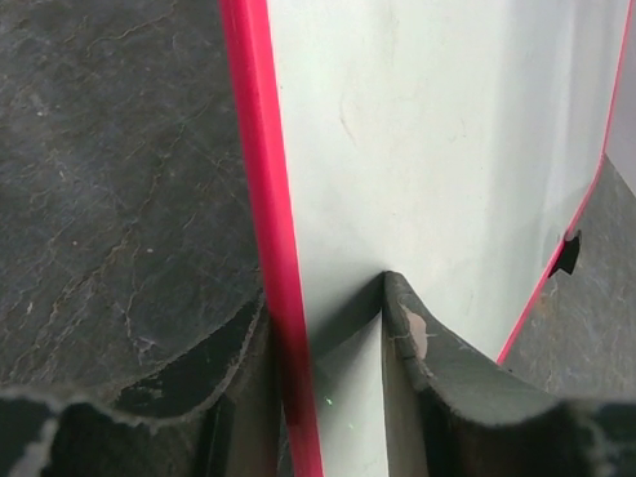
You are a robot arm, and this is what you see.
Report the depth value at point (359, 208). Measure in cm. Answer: 12.6
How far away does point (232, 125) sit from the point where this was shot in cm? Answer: 28.3
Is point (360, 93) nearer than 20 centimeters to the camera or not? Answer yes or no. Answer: Yes
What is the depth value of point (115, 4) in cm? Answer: 26.8
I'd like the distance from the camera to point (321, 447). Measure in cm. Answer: 13.6
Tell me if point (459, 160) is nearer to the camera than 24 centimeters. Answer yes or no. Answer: Yes
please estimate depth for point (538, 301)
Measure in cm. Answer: 38.8
